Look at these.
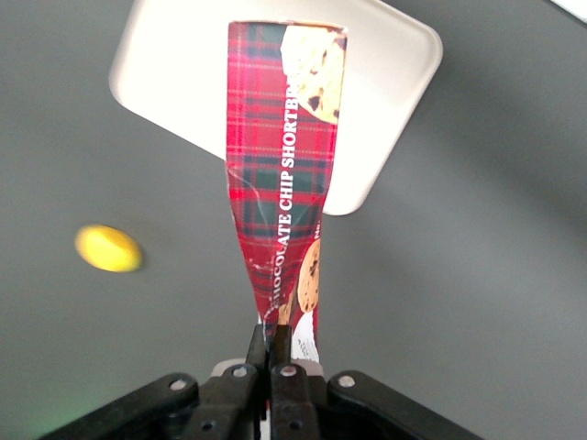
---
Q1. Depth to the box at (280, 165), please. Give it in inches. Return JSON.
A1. {"value_in": 5}

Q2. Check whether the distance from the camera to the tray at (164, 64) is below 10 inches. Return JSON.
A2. {"value": false}

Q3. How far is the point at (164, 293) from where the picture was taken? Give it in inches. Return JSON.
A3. {"value_in": 21}

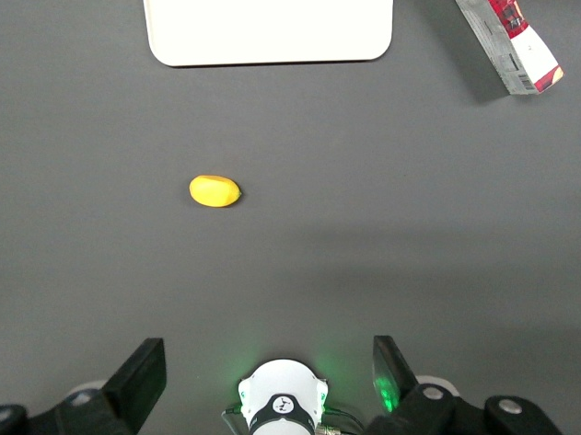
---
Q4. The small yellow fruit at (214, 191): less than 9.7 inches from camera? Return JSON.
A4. {"value": false}

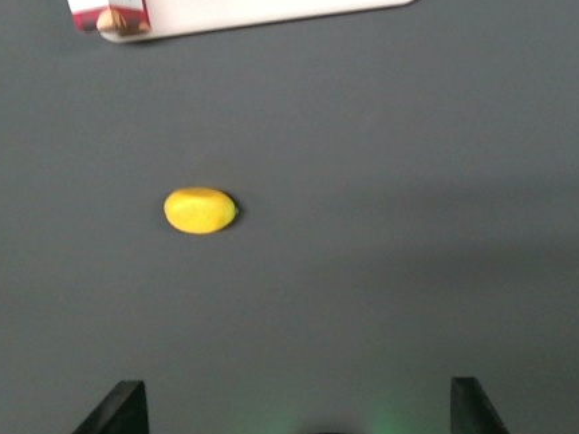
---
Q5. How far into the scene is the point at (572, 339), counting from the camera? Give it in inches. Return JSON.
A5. {"value_in": 26}

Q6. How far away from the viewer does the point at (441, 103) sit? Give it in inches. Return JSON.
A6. {"value_in": 23}

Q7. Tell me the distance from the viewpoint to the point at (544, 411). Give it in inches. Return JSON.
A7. {"value_in": 27}

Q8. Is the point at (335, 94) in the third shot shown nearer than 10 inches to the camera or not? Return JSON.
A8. {"value": false}

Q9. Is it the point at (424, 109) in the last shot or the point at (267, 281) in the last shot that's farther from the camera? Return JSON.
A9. {"value": "point at (267, 281) in the last shot"}

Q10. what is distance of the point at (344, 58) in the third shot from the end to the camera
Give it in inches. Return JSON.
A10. {"value_in": 4}

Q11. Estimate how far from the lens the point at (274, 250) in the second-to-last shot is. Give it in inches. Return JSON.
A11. {"value_in": 26}

